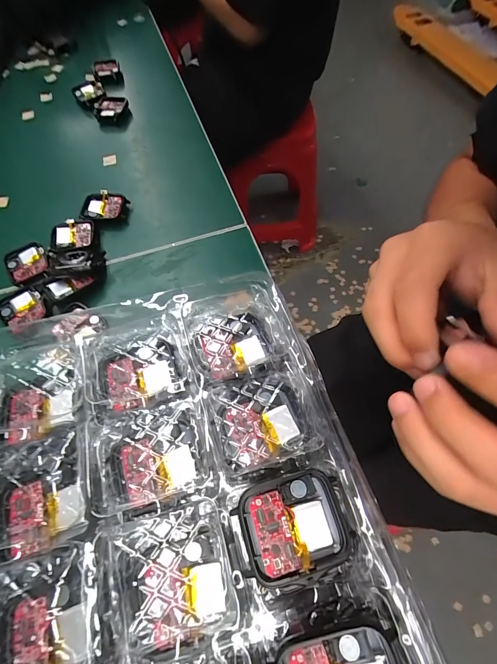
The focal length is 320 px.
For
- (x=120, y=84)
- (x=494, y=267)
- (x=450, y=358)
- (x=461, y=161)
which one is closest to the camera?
(x=450, y=358)

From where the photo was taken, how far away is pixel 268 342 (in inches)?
7.10

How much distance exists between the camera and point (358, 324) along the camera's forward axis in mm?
416

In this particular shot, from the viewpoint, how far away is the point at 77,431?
15.5 cm

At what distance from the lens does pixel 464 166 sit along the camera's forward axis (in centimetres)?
36.4

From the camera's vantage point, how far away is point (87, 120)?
16.39 inches

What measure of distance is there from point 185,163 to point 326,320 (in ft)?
2.47

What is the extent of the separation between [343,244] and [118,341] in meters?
1.26

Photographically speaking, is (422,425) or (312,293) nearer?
(422,425)

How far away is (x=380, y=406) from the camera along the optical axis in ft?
1.16

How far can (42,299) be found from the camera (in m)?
0.28

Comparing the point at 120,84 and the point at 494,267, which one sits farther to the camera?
the point at 120,84

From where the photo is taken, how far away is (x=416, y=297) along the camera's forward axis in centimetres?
16.2

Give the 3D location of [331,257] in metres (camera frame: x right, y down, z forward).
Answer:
(0.331, -0.298, 1.261)

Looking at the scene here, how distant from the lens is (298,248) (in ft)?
4.17

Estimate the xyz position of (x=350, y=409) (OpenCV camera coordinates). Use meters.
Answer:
(0.115, 0.087, 0.355)

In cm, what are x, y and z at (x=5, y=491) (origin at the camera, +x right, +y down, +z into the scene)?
(-11.8, 7.7, 15.3)

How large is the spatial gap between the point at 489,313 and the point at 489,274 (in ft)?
0.09

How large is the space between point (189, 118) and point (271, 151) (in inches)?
21.90

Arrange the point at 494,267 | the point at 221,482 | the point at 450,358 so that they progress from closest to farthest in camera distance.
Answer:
1. the point at 450,358
2. the point at 221,482
3. the point at 494,267

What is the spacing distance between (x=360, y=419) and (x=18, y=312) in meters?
0.36

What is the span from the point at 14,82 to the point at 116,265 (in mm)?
385

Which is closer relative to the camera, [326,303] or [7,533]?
[7,533]
